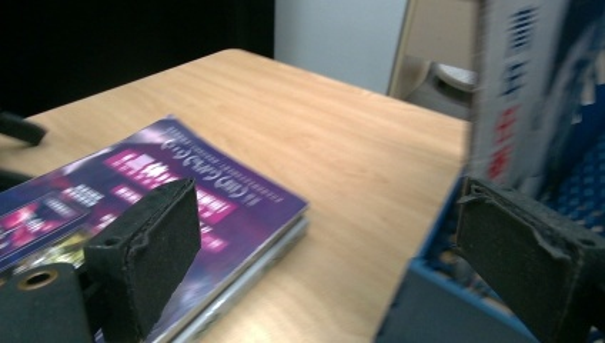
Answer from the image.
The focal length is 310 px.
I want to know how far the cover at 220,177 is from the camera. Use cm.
27

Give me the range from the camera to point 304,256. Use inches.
10

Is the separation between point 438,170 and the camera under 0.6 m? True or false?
true

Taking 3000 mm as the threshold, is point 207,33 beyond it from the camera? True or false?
false

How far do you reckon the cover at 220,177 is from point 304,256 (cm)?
10

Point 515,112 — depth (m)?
0.15

